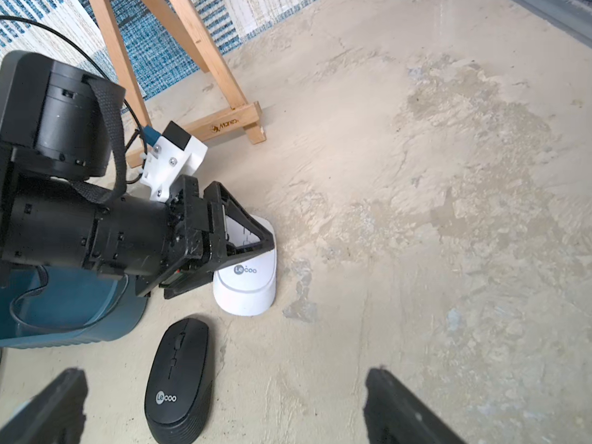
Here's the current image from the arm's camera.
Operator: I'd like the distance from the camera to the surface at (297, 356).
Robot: 0.29 metres.
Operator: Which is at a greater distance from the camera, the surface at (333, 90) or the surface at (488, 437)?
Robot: The surface at (333, 90).
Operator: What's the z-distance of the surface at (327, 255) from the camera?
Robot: 0.33 metres.
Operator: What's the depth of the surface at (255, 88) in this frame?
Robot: 0.49 metres.
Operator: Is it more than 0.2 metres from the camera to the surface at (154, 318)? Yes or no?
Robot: Yes.
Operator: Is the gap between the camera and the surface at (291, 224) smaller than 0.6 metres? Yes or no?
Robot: Yes.
